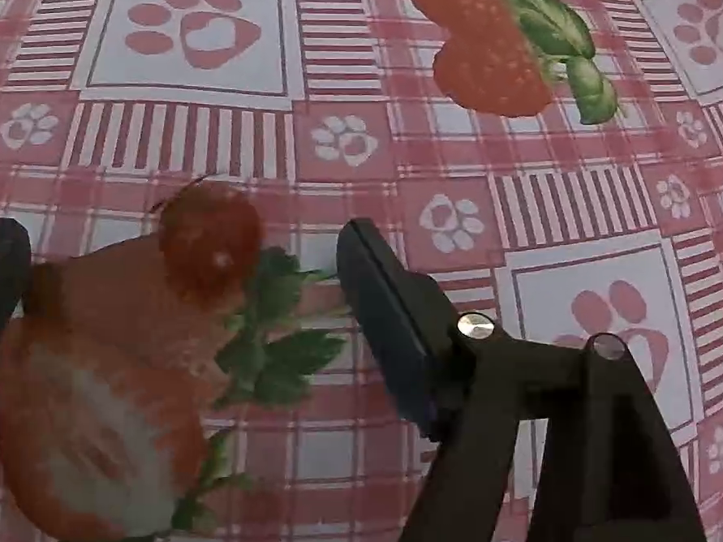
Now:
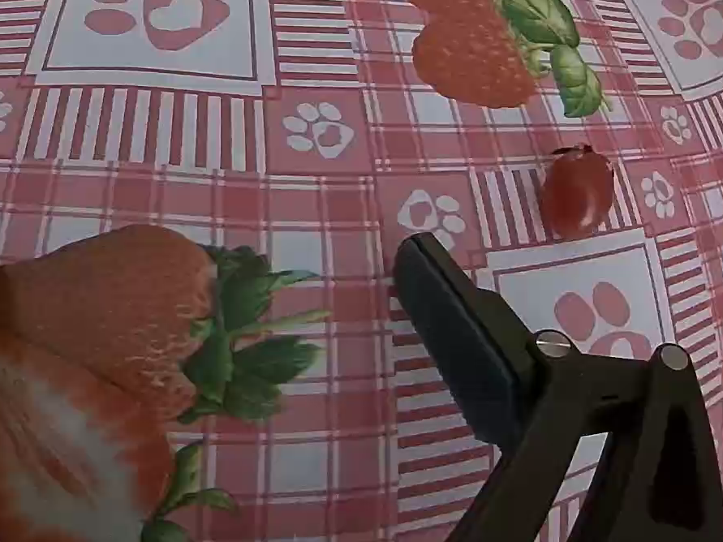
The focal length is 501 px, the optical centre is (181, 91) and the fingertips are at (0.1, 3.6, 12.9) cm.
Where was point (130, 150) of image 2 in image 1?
[169, 159]
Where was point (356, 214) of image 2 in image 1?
[381, 217]
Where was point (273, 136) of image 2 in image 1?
[302, 147]
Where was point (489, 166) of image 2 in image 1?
[506, 171]
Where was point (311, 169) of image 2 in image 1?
[337, 177]
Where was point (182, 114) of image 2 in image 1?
[218, 127]
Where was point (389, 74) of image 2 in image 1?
[411, 87]
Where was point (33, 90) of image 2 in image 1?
[78, 104]
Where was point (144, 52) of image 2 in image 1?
[182, 70]
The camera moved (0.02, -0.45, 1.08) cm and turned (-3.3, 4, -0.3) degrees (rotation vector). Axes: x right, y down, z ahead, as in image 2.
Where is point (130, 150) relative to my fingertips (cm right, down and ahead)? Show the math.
Match in image 1: (169, 159)
Lens distortion: small
With the camera's turn undone = (169, 159) rotated by (3.3, -4, 0.3) degrees = (134, 130)
Shift in y = 130 - 150 = -20 px
Pixels from centre = 130 - 91 = 39 px
Depth = (focal length * move down - pixels from centre * move ahead) / shift = (501 * (-0.45) - 39 * 1.08) / (-20) = (-225.45 - 42.12) / (-20) = -267.57 / (-20) = 13.4 cm
Right of the camera = (x - centre x) * depth / focal length = (130 - 181) * 13.4 / 501 = -1.4 cm
Down from the camera = (y - centre y) * depth / focal length = (150 - 91) * 13.4 / 501 = 1.6 cm
From the fingertips = (right, down, depth) - fingertips = (-1.4, 1.6, 13.4) - (0.1, 3.6, 12.9) = (-1.5, -2.0, 0.5) cm
Would the fingertips close on that exact spot? no
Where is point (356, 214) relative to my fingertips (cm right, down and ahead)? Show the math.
Match in image 1: (381, 217)
Lens distortion: large, but it has little effect on this depth
With the camera's turn undone = (381, 217) rotated by (3.3, -4, 0.3) degrees = (339, 185)
Shift in y = 185 - 214 = -29 px
Pixels from centre = 185 - 91 = 94 px
Depth = (focal length * move down - pixels from centre * move ahead) / shift = (501 * (-0.45) - 94 * 1.08) / (-29) = (-225.45 - 101.52) / (-29) = -326.97 / (-29) = 11.3 cm
Right of the camera ~ 4.2 cm
Down from the camera ~ 3.0 cm
From the fingertips = (right, down, depth) - fingertips = (4.2, 3.0, 11.3) - (0.1, 3.6, 12.9) = (4.1, -0.6, -1.6) cm
Would the fingertips close on that exact spot? maybe
